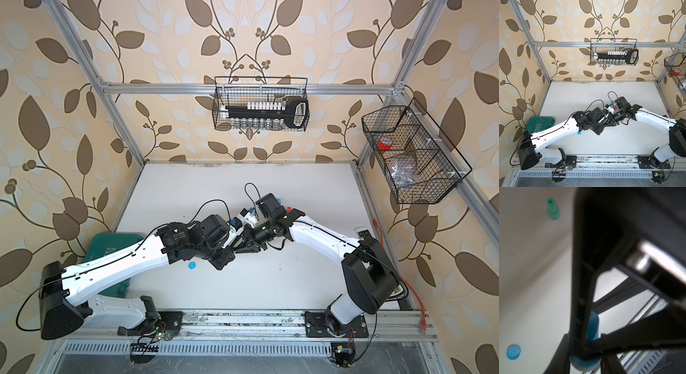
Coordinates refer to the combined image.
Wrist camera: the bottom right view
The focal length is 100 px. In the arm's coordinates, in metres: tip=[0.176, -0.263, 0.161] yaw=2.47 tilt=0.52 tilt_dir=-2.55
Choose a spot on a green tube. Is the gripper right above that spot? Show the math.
Green tube: at (553, 209)
Spot straight below the gripper: (574, 305)
Offset right in the image ≈ -0.045 m
Offset up in the image ≈ 0.189 m
Image right, in the arm's axes = (cos(yaw), sin(yaw)) = (cos(2.47), sin(2.47)) = (-0.783, 0.622)
Image up, in the arm's axes = (-sin(yaw), cos(yaw)) = (-0.622, -0.783)
Move = offset right * image right + offset up * image up = -0.045 * (-0.783, 0.622) + 0.189 * (-0.622, -0.783) = (-0.082, -0.176) m
Goal = tip + move = (0.176, -0.263) + (-0.082, -0.176) = (0.094, -0.439) m
Distance to move = sqrt((-0.082)^2 + (-0.176)^2) = 0.194 m
Lined up (within 0.02 m)? 0.194 >= 0.02, so no
